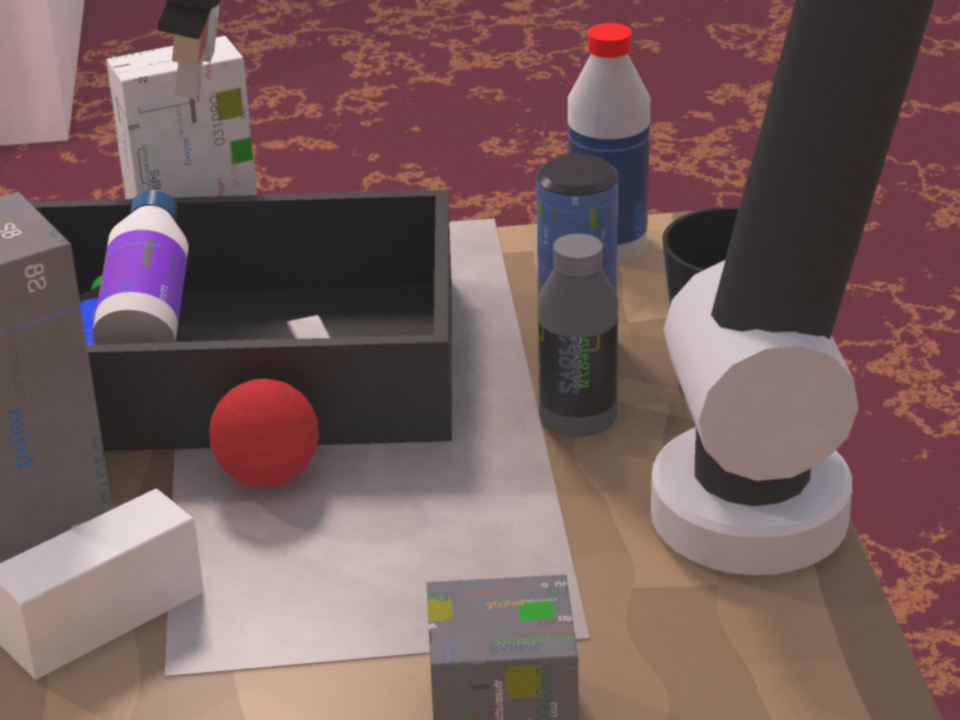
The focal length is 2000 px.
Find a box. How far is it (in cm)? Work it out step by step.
Position in the image: (502, 649)
Endpoints: (430, 653), (576, 646)
Size in the image = sqrt((576 - 430)**2 + (653 - 646)**2) = 146 px
Real size ~ 7.3 cm
Distance from the camera = focal length * real size / size in the image = 2000 * 7.3 / 146 = 100.0 cm
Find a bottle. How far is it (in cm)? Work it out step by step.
Position in the image: (577, 341)
Endpoints: (578, 234), (578, 436)
Size in the image = 436 - 234 = 202 px
Real size ~ 13.2 cm
Distance from the camera = focal length * real size / size in the image = 2000 * 13.2 / 202 = 130.7 cm
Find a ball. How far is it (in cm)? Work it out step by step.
Position in the image: (263, 433)
Endpoints: (225, 395), (302, 471)
Size in the image = sqrt((302 - 225)**2 + (471 - 395)**2) = 108 px
Real size ~ 6.5 cm
Distance from the camera = focal length * real size / size in the image = 2000 * 6.5 / 108 = 120.4 cm
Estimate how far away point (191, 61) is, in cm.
95.9
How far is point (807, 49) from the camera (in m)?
1.018
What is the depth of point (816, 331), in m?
1.095
